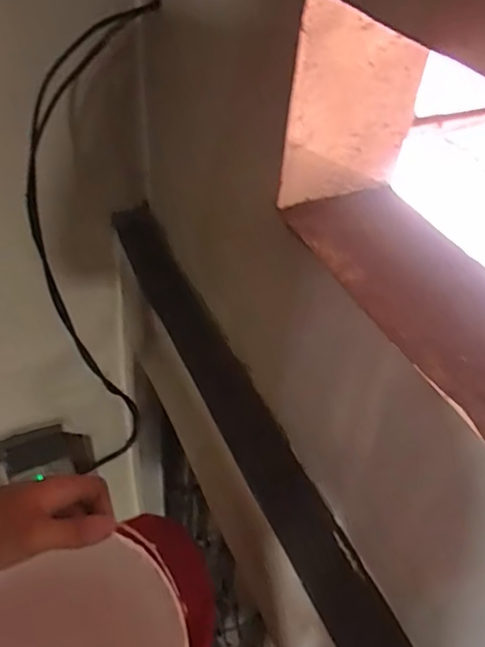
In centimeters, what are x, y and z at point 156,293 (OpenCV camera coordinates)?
(-15.5, -5.4, 100.9)

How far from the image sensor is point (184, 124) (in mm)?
846

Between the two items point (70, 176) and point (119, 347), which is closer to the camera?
point (70, 176)

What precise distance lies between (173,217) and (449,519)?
0.683 metres

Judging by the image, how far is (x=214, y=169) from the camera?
3.039 feet

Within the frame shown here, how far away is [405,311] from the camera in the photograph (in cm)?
44.5

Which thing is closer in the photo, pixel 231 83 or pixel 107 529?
pixel 107 529

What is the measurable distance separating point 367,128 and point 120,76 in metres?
0.377

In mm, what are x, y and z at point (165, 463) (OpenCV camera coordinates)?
(-178, 323, 1300)

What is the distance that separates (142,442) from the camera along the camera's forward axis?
1257 mm

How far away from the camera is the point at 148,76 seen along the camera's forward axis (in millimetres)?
750

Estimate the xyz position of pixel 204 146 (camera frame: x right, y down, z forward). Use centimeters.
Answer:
(-6.1, -28.4, 89.3)

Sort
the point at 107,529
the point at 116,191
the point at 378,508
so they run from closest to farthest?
the point at 107,529 → the point at 378,508 → the point at 116,191

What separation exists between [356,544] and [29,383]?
2.498 feet

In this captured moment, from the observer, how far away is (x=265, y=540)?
0.635 metres

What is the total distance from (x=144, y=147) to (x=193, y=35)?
0.185 metres

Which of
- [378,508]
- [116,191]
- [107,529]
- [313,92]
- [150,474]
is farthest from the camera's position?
[150,474]

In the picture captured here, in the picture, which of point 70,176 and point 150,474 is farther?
point 150,474

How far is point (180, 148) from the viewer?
0.875m

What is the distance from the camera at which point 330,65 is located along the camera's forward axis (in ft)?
1.487

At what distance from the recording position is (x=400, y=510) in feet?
1.592

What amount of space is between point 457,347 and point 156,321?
0.494 m

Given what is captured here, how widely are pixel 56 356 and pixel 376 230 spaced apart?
74.7 cm
